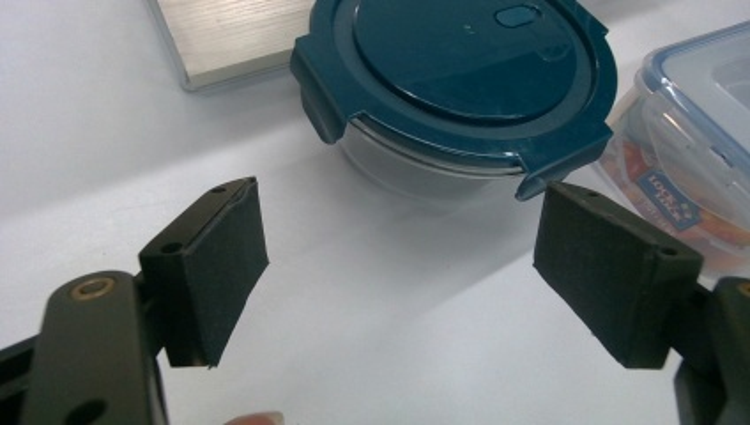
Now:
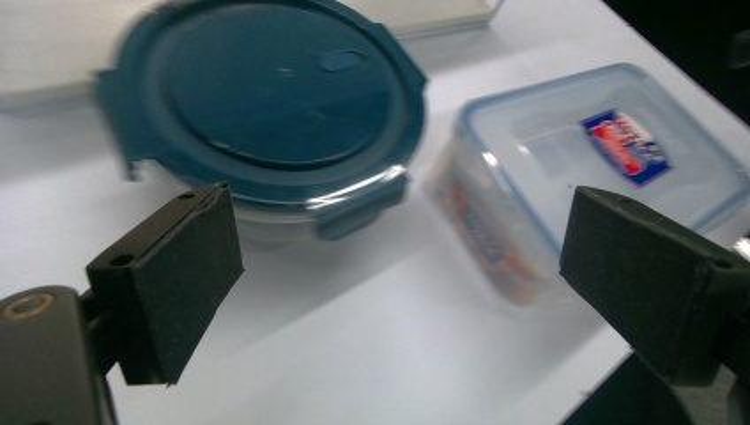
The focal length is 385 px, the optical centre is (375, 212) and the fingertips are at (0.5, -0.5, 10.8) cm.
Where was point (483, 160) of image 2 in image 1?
[683, 111]
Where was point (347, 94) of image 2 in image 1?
[531, 48]
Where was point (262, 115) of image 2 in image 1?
[453, 71]
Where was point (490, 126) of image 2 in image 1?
[688, 73]
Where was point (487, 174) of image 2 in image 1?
[689, 127]
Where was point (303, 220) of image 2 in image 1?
[509, 176]
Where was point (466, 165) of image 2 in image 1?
[655, 120]
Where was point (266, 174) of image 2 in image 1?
[467, 129]
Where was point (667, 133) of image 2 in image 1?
out of view
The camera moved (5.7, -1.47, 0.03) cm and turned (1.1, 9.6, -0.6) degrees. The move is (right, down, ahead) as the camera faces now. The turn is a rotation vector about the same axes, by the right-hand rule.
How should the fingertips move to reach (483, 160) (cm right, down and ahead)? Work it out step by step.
Same point in image 1: (683, 111)
Lens distortion: small
Corrected for the turn = (683, 111) rotated by (-1.1, -9.6, 0.6) degrees = (589, 132)
Shift in x = 589 - 483 = 106 px
Pixels from centre = 589 - 375 = 214 px
Depth = (focal length · move right - pixels from centre · move ahead) / shift = (385 · 5.7 - 214 · 0.03) / 106 = (2194.5 - 6.42) / 106 = 2188.08 / 106 = 20.6 cm
Right of the camera = (x - centre x) · depth / focal length = (483 - 375) · 20.6 / 385 = 5.8 cm
Down from the camera = (y - centre y) · depth / focal length = (160 - 212) · 20.6 / 385 = -2.8 cm
From the fingertips = (right, down, depth) - fingertips = (5.8, -2.8, 20.6) - (0.5, -0.5, 10.8) = (5.3, -2.3, 9.8) cm
Between the fingers? no
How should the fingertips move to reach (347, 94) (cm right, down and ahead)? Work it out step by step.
Same point in image 1: (531, 48)
Lens distortion: small
Corrected for the turn = (531, 48) rotated by (-1.1, -9.6, 0.6) degrees = (461, 66)
Shift in x = 461 - 347 = 114 px
Pixels from centre = 461 - 375 = 86 px
Depth = (focal length · move right - pixels from centre · move ahead) / shift = (385 · 5.7 - 86 · 0.03) / 114 = (2194.5 - 2.58) / 114 = 2191.92 / 114 = 19.2 cm
Right of the camera = (x - centre x) · depth / focal length = (347 - 375) · 19.2 / 385 = -1.4 cm
Down from the camera = (y - centre y) · depth / focal length = (94 - 212) · 19.2 / 385 = -5.9 cm
From the fingertips = (right, down, depth) - fingertips = (-1.4, -5.9, 19.2) - (0.5, -0.5, 10.8) = (-1.9, -5.4, 8.4) cm
Between the fingers? no
